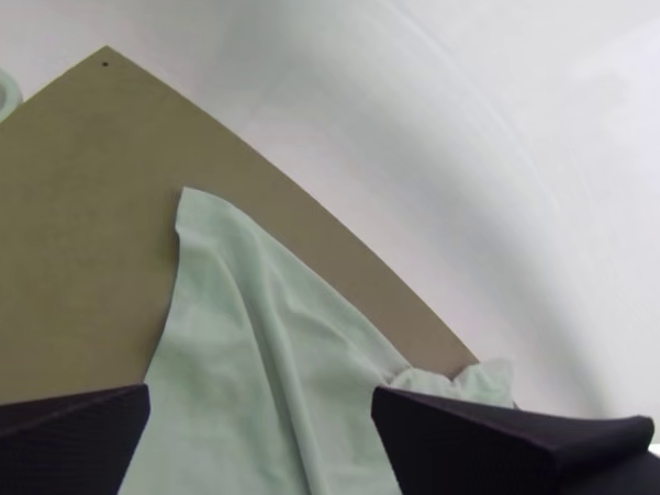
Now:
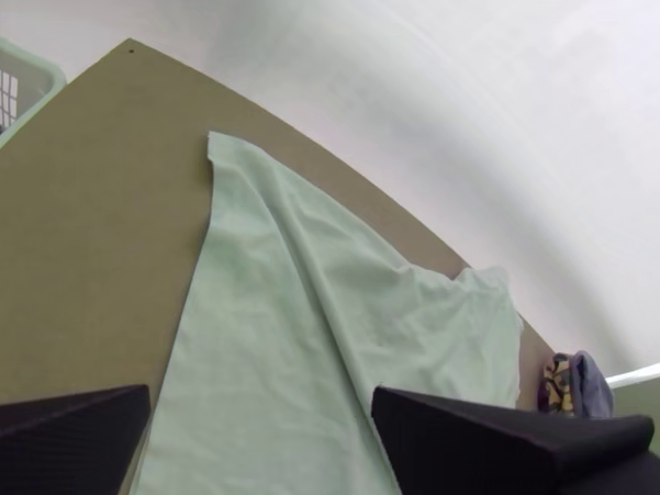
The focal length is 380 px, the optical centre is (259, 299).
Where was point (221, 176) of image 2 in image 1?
[189, 255]
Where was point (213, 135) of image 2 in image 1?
[187, 193]
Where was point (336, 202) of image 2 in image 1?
[332, 288]
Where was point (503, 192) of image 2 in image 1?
[526, 283]
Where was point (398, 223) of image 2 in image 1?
[401, 310]
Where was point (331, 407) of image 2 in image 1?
out of view
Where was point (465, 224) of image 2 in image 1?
[475, 307]
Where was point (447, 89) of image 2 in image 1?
[491, 163]
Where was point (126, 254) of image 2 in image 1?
[61, 356]
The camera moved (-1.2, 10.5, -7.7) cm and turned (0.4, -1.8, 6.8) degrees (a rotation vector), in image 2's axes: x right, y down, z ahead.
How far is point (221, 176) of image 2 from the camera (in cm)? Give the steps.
Match in image 1: (189, 255)
Lens distortion: small
With the camera's turn undone = (189, 255) rotated by (-0.4, 1.8, -6.8) degrees = (197, 266)
Parallax in y = 266 - 176 = 90 px
Pixels from centre = 266 - 299 = -33 px
Depth = (focal length · move down - pixels from centre · move ahead) / parallax = (380 · 10.5 - (-33) · (-7.7)) / 90 = (3990 - 254.1) / 90 = 3735.9 / 90 = 41.5 cm
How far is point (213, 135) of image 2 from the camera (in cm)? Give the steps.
Match in image 1: (187, 193)
Lens distortion: too large to triangulate
Depth ≈ 41.4 cm
